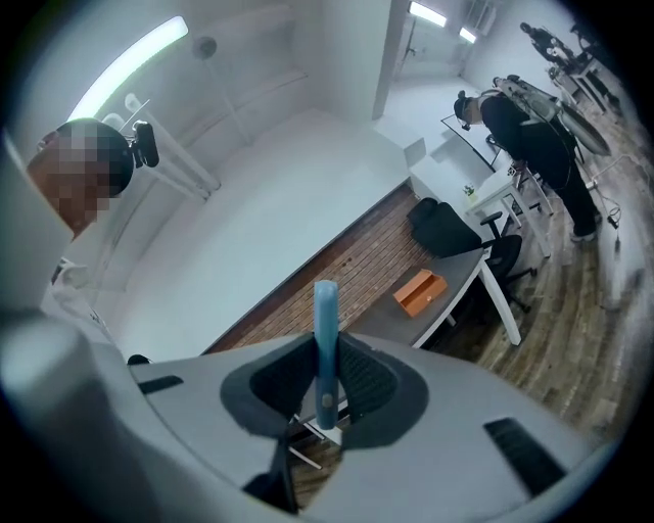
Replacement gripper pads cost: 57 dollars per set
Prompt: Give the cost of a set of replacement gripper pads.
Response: 57 dollars per set

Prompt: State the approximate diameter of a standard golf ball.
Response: About 43 millimetres

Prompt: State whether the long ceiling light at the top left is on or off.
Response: The light is on.

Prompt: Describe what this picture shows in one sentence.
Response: A fisheye view from a gripper holding a blue object shows a white-walled room with a wooden floor, tables, an office chair, a person bending over a small white table at the right, and another person with a blurred face at the left.

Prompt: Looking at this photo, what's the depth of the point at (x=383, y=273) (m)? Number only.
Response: 1.34

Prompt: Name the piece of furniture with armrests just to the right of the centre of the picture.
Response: It is a black office chair.

